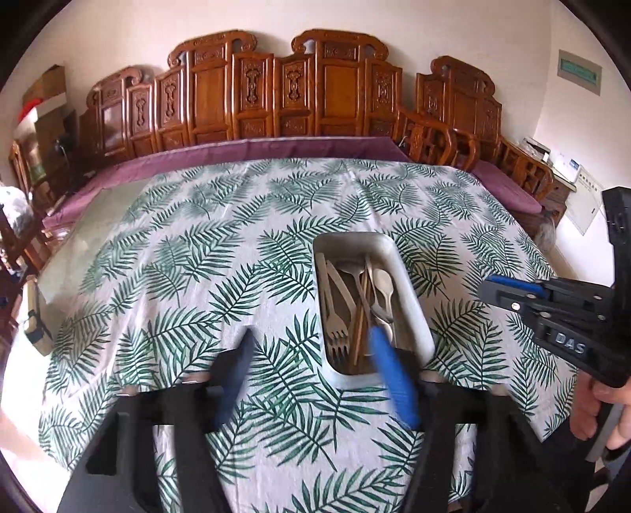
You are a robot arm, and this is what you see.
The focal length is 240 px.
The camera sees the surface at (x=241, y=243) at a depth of 403 millimetres.
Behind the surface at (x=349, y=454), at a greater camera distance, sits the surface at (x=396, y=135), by 946 millimetres.
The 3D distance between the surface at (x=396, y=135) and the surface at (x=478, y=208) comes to 823 millimetres.
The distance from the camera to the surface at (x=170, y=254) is 383 millimetres.
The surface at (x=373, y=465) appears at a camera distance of 189 millimetres.
